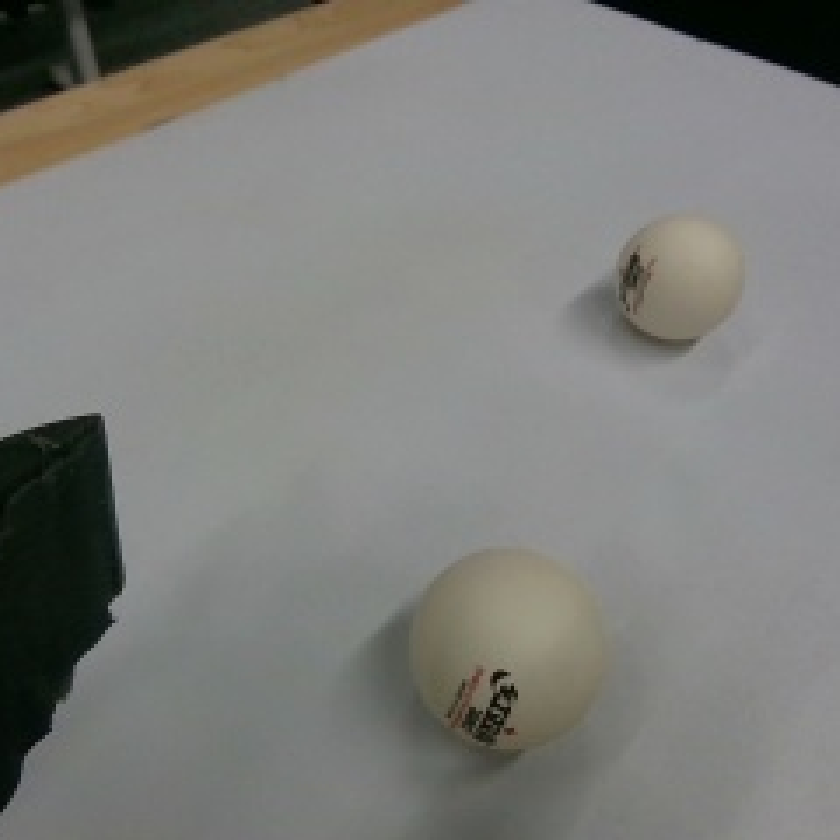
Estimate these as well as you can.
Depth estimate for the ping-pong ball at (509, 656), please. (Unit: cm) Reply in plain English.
The ping-pong ball at (509, 656) lies at roughly 13.8 cm from the camera.
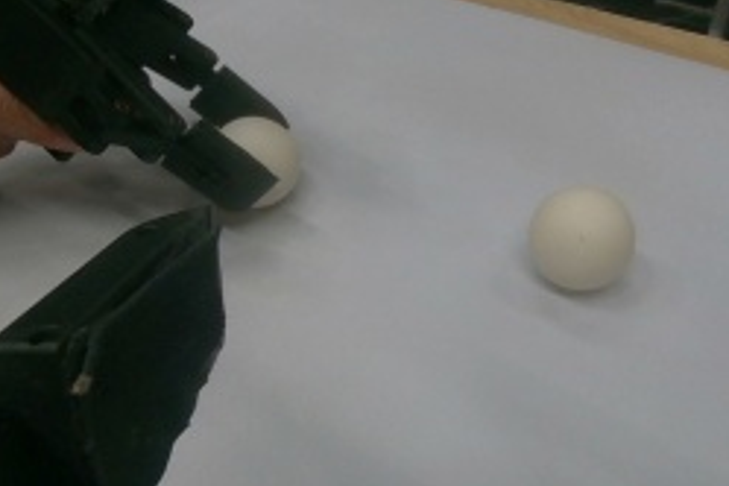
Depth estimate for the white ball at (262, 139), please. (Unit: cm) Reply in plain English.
The white ball at (262, 139) lies at roughly 27.0 cm from the camera.
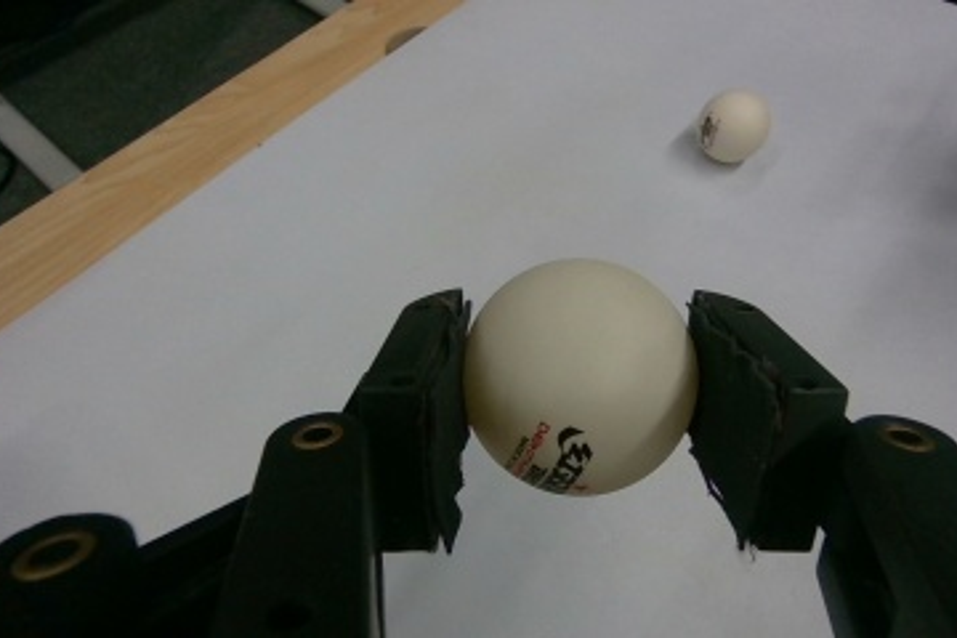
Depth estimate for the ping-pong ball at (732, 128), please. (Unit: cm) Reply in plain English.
The ping-pong ball at (732, 128) lies at roughly 31.5 cm from the camera.
